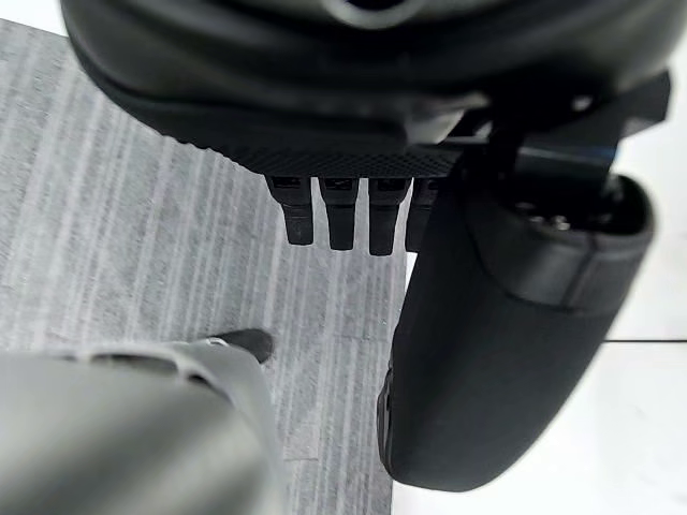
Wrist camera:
Estimate how far pixel (19,455) lies from pixel (350,317) in the physical scene. Measure in inches. Just the number.
20.6
distance from pixel (333,369) to pixel (200,240) in inches? Just the number.
12.9
Depth of pixel (365,163) from the viewer in inches? Just the number.
2.8
